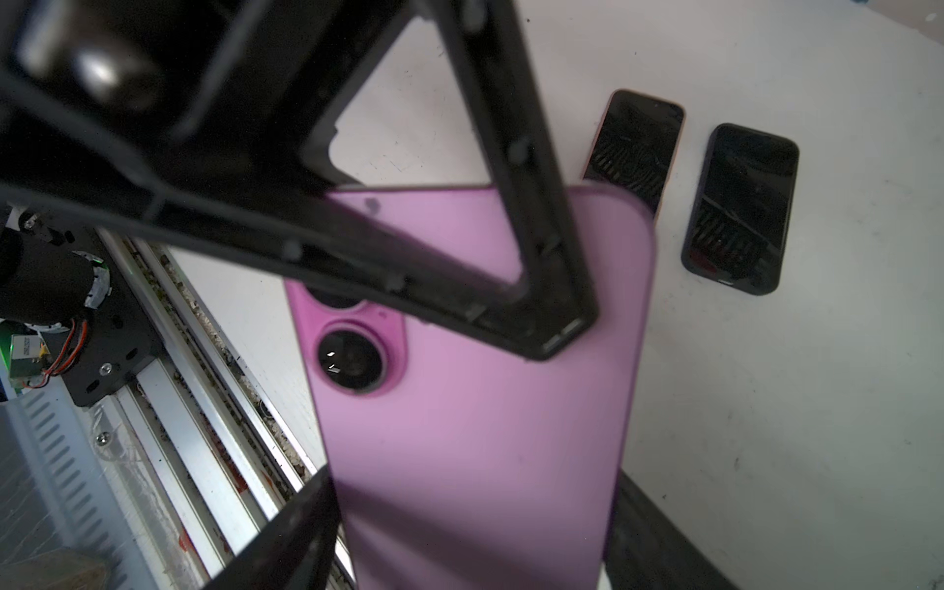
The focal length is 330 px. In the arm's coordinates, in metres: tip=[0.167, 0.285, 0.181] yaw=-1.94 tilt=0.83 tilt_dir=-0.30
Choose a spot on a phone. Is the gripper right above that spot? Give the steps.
Phone: at (735, 240)
Where the gripper would land: (466, 479)
Error right in the image ≈ 0.217 m
Error up in the image ≈ 0.148 m
Image right, in the arm's axes = (cos(yaw), sin(yaw)) = (cos(-1.94), sin(-1.94)) = (-0.361, -0.933)
Image up, in the arm's axes = (-sin(yaw), cos(yaw)) = (0.933, -0.361)
Move = error right × image right + error up × image up = 0.217 × (-0.361, -0.933) + 0.148 × (0.933, -0.361) = (0.060, -0.256) m
Goal = tip + move = (0.167, 0.285) + (0.060, -0.256) = (0.227, 0.029) m
Length of the move = √(0.060² + (-0.256)²) = 0.263 m
Lined up (within 0.02 m)? 0.263 ≥ 0.02, so no
